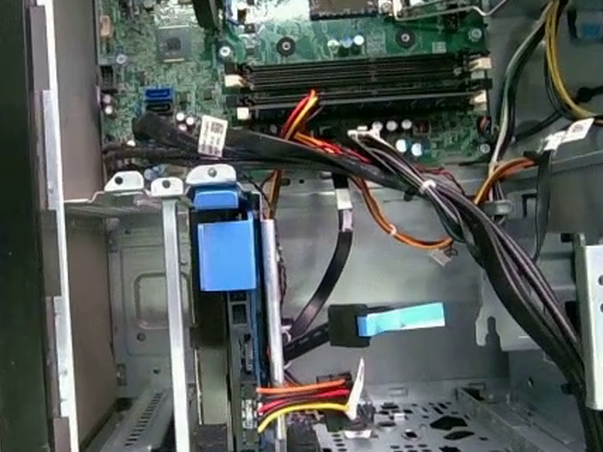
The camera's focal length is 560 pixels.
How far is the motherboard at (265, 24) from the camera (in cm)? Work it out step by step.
Real size ≈ 24.2 cm
Edges: (98, 24), (483, 24)
Size in the image = 483 − 98 = 385 px
Depth = focal length × real size ÷ size in the image = 560 × 24.2 ÷ 385 = 35.2 cm
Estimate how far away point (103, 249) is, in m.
0.359
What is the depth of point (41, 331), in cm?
20.0
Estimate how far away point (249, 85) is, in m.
0.342
